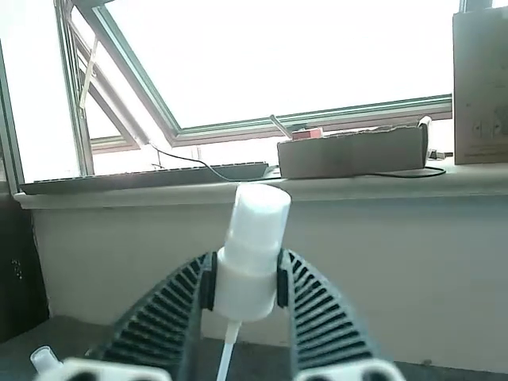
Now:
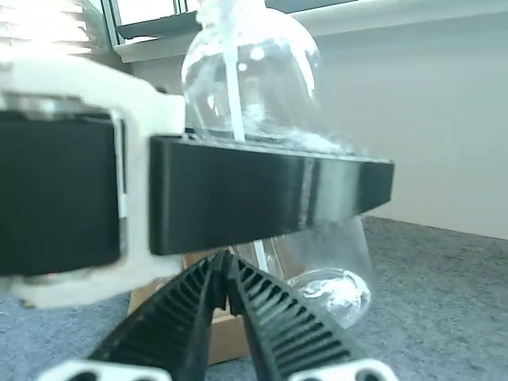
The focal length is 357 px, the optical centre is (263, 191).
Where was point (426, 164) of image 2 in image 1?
hidden
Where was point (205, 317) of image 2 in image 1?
on the gripper
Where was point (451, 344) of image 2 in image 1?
out of view
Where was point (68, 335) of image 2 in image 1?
out of view
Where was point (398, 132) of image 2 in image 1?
hidden
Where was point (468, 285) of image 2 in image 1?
out of view
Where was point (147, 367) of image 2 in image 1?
on the gripper
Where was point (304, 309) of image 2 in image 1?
on the gripper
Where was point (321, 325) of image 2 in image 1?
on the gripper
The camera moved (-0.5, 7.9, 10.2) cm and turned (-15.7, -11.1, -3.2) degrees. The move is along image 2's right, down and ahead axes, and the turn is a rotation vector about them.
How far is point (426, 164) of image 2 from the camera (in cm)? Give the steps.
Same point in image 1: hidden, so can't triangulate
Depth ≈ 48.7 cm
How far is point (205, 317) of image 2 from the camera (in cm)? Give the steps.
Same point in image 1: it moves with the camera, so can't triangulate
Depth ≈ 10.1 cm
